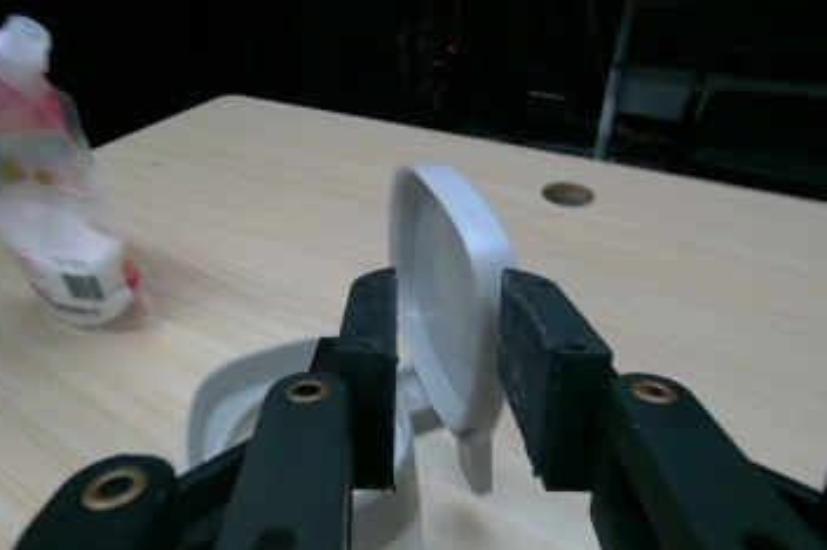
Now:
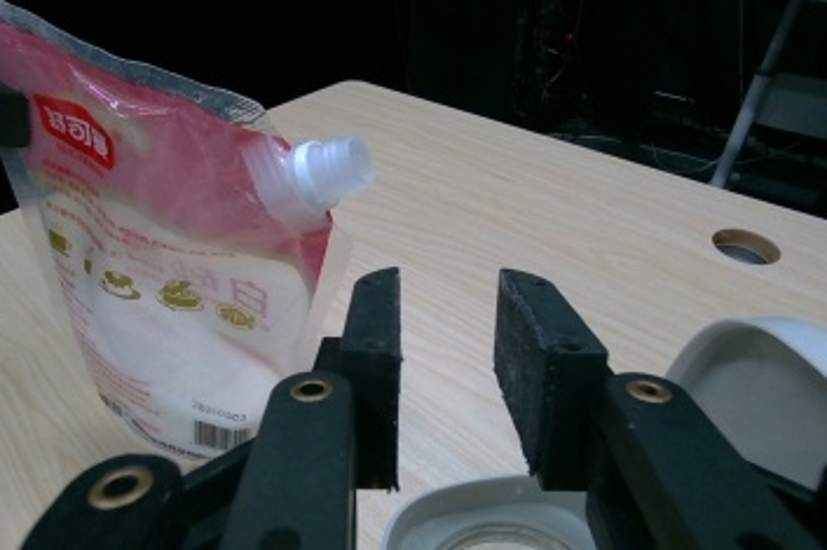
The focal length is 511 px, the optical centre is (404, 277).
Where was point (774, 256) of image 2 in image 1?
[591, 200]
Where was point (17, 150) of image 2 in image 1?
moved
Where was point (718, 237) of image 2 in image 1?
[548, 191]
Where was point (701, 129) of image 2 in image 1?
[581, 124]
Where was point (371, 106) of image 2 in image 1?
[246, 116]
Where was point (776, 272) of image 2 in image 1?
[591, 211]
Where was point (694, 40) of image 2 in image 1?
[559, 44]
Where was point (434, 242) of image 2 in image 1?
[302, 222]
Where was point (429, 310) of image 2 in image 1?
[296, 276]
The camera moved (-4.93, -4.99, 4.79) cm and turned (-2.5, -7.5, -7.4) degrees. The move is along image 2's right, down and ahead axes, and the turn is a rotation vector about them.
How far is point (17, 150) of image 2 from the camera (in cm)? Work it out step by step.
Match in image 1: it moved, so can't triangulate
Estimated depth ≈ 18.3 cm
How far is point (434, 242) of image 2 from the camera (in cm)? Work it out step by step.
Match in image 1: (302, 222)
Lens distortion: small
Without the rotation = (302, 222) rotated by (2.5, 7.5, 7.4) degrees = (379, 192)
Shift in x = 379 − 434 = -55 px
Pixels from centre = 379 − 404 = -25 px
Depth = (focal length × move right − pixels from centre × move ahead) ÷ shift = (511 × (-4.93) − (-25) × 4.79) ÷ (-55) = (-2519.23 − (-119.75)) ÷ (-55) = -2399.48 ÷ (-55) = 43.6 cm
